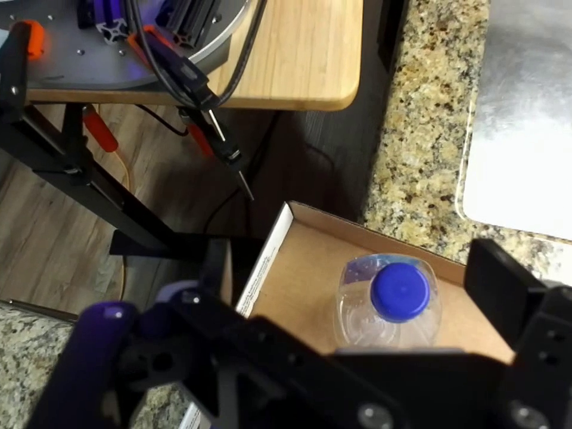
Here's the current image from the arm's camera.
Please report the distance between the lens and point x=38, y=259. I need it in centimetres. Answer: Estimated at 136.9cm.
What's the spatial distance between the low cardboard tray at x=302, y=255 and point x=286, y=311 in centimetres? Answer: Around 5.6cm.
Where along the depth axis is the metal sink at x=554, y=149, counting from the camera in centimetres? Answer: It's 62.0cm away.
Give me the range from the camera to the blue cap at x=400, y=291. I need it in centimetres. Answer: It's about 23.7cm away.
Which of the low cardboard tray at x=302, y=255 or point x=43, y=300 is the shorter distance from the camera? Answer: Should be the low cardboard tray at x=302, y=255.
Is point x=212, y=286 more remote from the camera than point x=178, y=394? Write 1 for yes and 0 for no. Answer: 0
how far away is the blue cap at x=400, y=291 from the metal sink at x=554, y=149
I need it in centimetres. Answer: It's about 51.0cm.
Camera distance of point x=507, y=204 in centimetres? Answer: 59.9cm or so.
